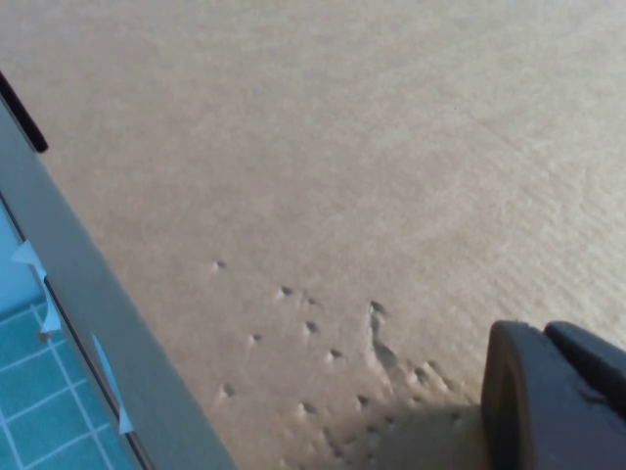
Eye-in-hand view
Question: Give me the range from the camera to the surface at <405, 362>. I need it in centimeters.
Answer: 12.3 centimeters from the camera.

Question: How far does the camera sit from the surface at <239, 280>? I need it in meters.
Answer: That's 0.133 meters.

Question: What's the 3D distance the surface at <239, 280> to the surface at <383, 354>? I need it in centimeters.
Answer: approx 3.6 centimeters

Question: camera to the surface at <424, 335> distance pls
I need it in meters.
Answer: The depth is 0.127 meters.

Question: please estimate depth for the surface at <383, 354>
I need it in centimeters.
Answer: Its depth is about 12.4 centimeters.

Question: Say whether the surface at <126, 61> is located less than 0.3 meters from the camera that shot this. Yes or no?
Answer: Yes

